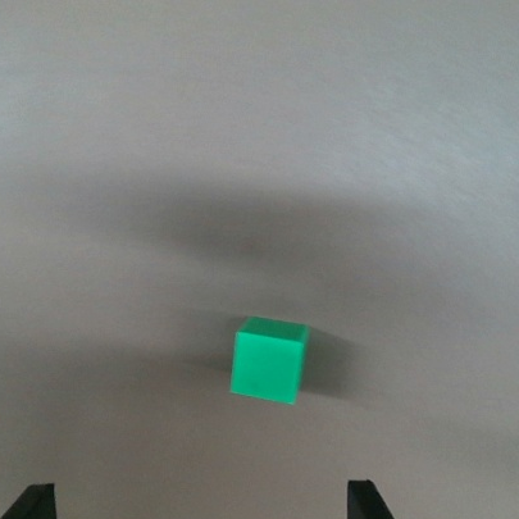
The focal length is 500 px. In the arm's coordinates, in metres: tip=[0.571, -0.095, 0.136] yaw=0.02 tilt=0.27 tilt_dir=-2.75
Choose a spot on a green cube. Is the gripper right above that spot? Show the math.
Green cube: at (271, 346)
Going straight down, the gripper lands at: (262, 380)
Error right in the picture ≈ 0.004 m
Error up in the picture ≈ 0.020 m
Picture right, in the arm's axes = (cos(yaw), sin(yaw)) = (cos(0.02), sin(0.02)) = (1.000, 0.020)
Picture up, in the arm's axes = (-sin(yaw), cos(yaw)) = (-0.020, 1.000)
Move = error right · picture right + error up · picture up = 0.004 · (1.000, 0.020) + 0.020 · (-0.020, 1.000) = (0.004, 0.020) m
Target = tip + move = (0.571, -0.095) + (0.004, 0.020) = (0.575, -0.075) m
Distance to move = √(0.004² + 0.020²) = 0.02040 m
Lined up (within 0.02 m)? 0.02040 ≥ 0.02, so no
